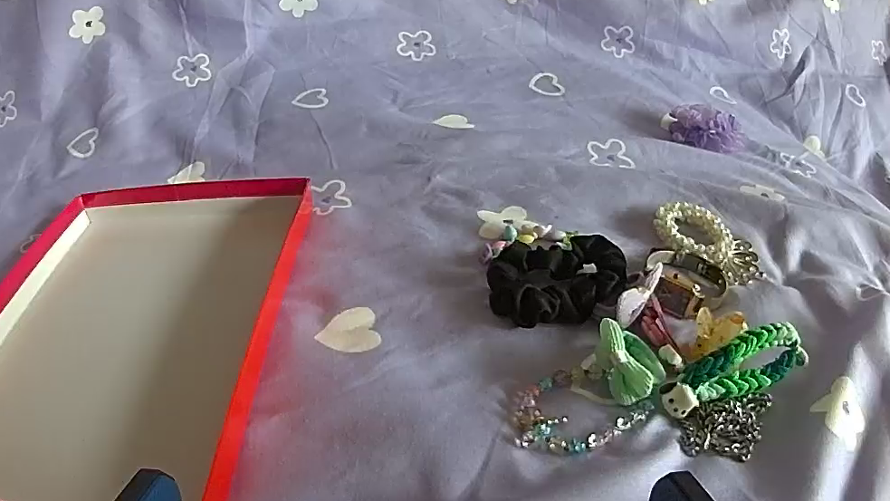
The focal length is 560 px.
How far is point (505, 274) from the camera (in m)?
0.321
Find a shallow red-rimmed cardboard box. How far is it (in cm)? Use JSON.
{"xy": [116, 351], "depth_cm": 30.4}
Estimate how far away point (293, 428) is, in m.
0.259
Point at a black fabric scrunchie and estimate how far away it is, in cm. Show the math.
Location: (539, 286)
Endpoints: (489, 285), (626, 276)
Size in the image = √((626 - 489)² + (285 - 276)²) = 137 px
True size ≈ 8.2 cm
Distance from the camera = focal length · true size / size in the image = 560 · 8.2 / 137 = 33.5 cm
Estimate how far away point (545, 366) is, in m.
0.284
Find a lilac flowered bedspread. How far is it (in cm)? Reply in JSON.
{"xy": [458, 24], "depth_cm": 57.1}
